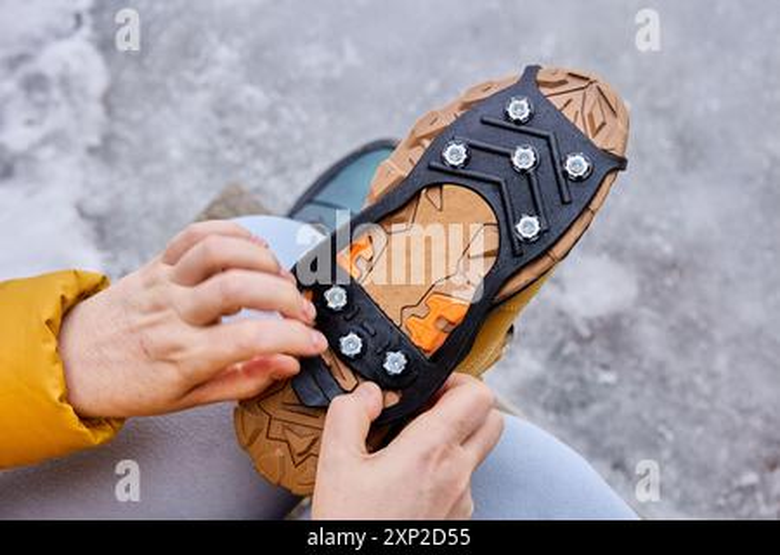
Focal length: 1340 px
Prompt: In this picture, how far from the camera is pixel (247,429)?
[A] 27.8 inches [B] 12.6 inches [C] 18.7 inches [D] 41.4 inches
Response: [A]

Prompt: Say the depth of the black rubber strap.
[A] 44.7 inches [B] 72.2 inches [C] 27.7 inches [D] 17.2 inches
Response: [C]

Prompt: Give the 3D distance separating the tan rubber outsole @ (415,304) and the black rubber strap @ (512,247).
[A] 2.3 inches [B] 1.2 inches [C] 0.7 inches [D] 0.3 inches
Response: [A]

